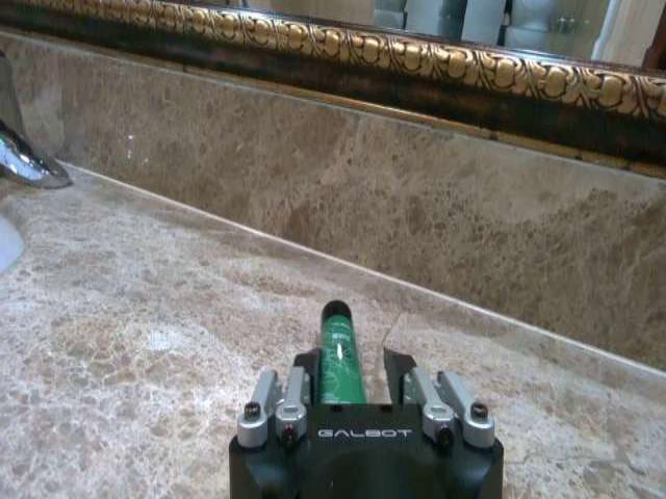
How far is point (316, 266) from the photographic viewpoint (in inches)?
14.41

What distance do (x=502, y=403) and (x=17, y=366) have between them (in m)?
0.31

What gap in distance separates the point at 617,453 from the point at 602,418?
0.03 metres

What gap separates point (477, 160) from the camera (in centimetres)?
31.1

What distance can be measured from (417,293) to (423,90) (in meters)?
0.15

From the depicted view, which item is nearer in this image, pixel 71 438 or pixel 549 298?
pixel 71 438

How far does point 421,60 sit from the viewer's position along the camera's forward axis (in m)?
0.30

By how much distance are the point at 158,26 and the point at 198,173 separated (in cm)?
13.2

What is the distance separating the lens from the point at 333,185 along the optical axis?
1.200ft

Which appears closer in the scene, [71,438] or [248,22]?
[71,438]

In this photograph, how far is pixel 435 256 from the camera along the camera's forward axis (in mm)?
344

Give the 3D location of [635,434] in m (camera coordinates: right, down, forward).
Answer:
(0.209, 0.092, 0.232)

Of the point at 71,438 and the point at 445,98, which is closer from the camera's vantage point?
the point at 71,438

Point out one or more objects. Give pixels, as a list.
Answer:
- green stick (338, 352)

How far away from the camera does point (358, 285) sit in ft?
1.14

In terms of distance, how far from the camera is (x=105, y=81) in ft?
1.47

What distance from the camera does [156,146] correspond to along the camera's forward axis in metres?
0.44

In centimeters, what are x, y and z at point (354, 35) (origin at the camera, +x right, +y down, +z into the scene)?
(1.9, -15.5, 31.5)
